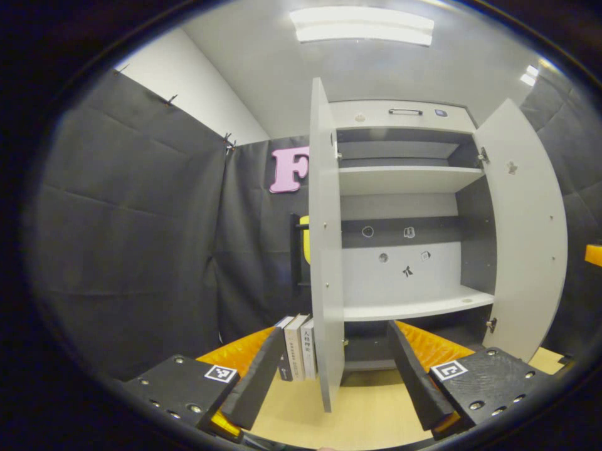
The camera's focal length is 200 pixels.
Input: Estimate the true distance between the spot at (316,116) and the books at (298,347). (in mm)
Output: around 774 mm
